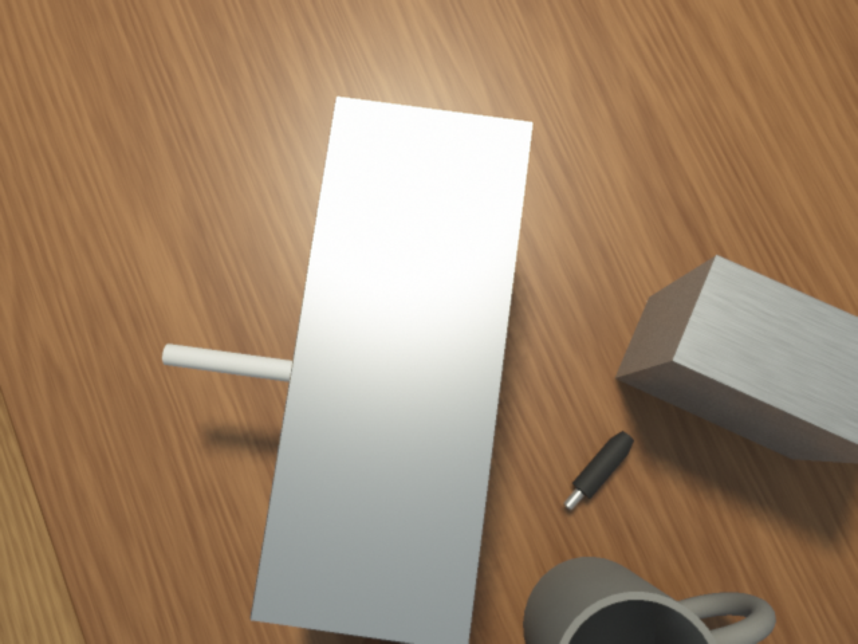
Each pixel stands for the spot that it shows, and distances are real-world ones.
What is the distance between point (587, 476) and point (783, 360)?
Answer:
around 11.4 cm
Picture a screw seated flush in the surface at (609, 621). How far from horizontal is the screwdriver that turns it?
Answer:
around 90 deg
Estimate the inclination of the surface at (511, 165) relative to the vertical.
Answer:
around 90 deg
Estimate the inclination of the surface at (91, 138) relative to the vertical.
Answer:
around 90 deg
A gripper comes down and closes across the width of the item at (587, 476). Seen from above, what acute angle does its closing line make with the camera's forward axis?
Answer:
around 48 deg
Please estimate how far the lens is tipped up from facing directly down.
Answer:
around 9 deg
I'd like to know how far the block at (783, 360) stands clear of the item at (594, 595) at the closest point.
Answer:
around 7.0 cm
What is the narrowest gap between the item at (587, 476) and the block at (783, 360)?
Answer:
around 2.4 cm
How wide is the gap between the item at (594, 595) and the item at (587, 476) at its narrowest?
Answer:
around 2.4 cm
